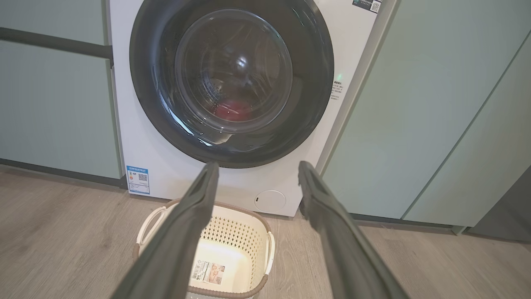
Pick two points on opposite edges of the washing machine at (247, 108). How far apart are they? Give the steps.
Physical size ≈ 61.2 cm
Endpoints: (117, 108), (339, 108)
Size in the image = 339 - 117 = 222 px
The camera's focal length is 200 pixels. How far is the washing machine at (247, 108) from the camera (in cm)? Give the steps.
Distance = focal length * physical size / size in the image = 200 * 61.2 / 222 = 55.1 cm
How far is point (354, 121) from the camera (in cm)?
59.4
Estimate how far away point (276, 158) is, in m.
0.594
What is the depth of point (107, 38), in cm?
46.9
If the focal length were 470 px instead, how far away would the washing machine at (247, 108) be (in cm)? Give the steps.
Distance = focal length * physical size / size in the image = 470 * 61.2 / 222 = 129.6 cm
